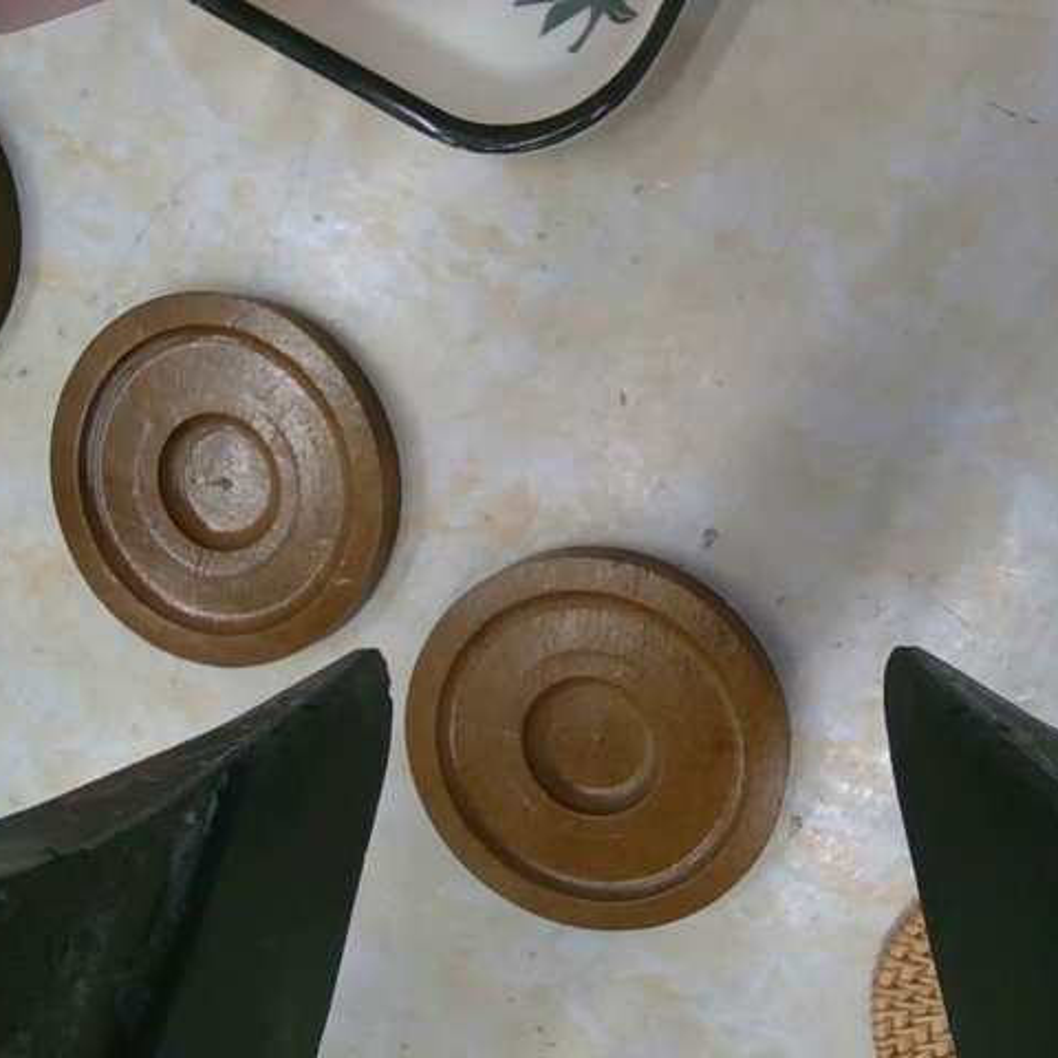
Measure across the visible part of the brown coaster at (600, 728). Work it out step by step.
Physical size ≈ 10.9 cm
Edges: (597, 552), (597, 926)
Size in pixels = 926 - 552 = 374 px
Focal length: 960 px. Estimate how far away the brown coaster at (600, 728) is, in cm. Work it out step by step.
Distance = focal length * physical size / size in pixels = 960 * 10.9 / 374 = 28.0 cm
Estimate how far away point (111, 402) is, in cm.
27.9
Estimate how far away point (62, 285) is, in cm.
28.7
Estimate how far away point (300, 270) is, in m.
0.27
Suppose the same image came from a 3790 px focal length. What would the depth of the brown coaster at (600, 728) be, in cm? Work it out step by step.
Distance = focal length * physical size / size in pixels = 3790 * 10.9 / 374 = 110.5 cm
